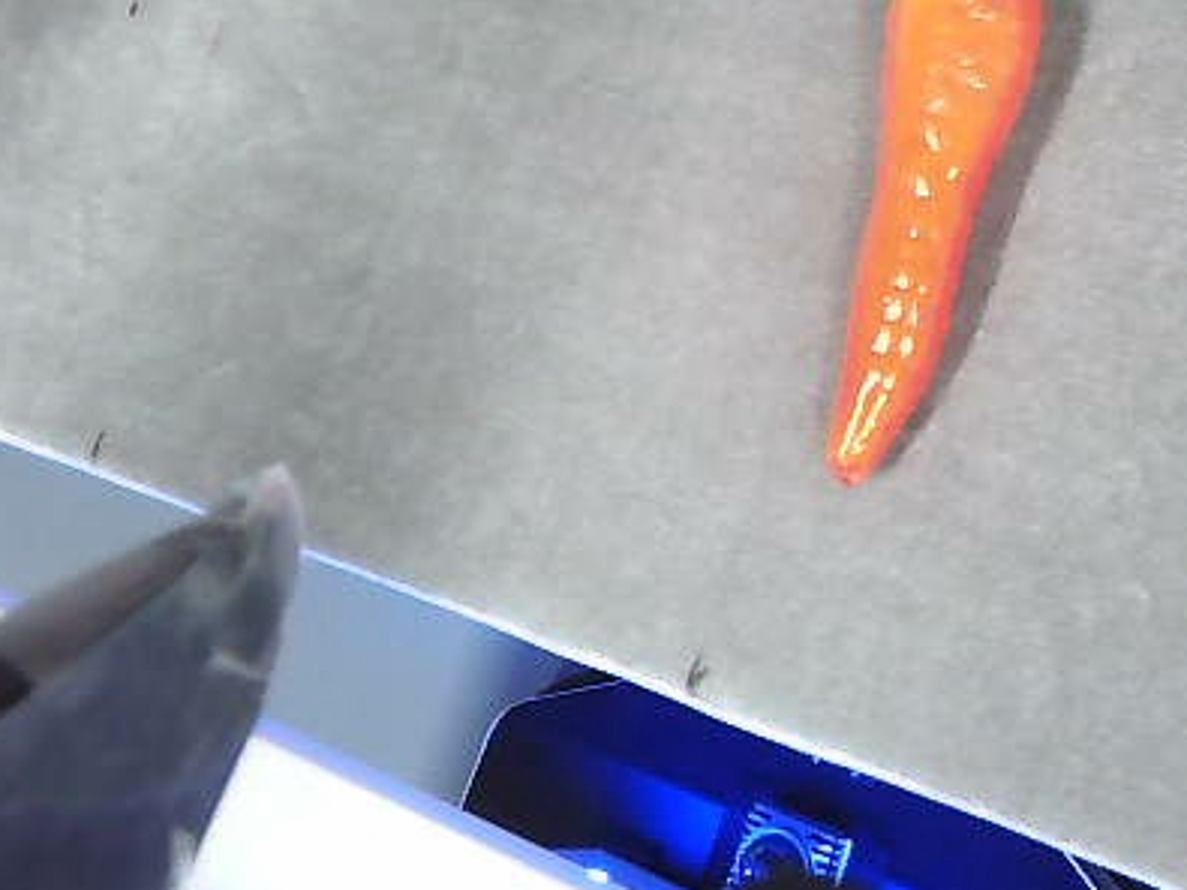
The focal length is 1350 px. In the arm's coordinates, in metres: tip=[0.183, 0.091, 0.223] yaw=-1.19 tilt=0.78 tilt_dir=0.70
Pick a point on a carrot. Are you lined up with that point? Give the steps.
Carrot: at (939, 184)
Where the gripper would land, going straight down: (1030, 675)
Offset right in the picture: about -0.013 m
Offset up in the picture: about 0.119 m
Picture right, in the arm's axes = (cos(yaw), sin(yaw)) = (cos(-1.19), sin(-1.19)) = (0.372, -0.928)
Picture up, in the arm's axes = (-sin(yaw), cos(yaw)) = (0.928, 0.372)
Move = offset right * picture right + offset up * picture up = -0.013 * (0.372, -0.928) + 0.119 * (0.928, 0.372) = (0.106, 0.056) m
Target = tip + move = (0.183, 0.091) + (0.106, 0.056) = (0.289, 0.147) m
Length of the move = sqrt(0.106^2 + 0.056^2) = 0.120 m
Lined up (within 0.02 m)? 0.120 >= 0.02, so no
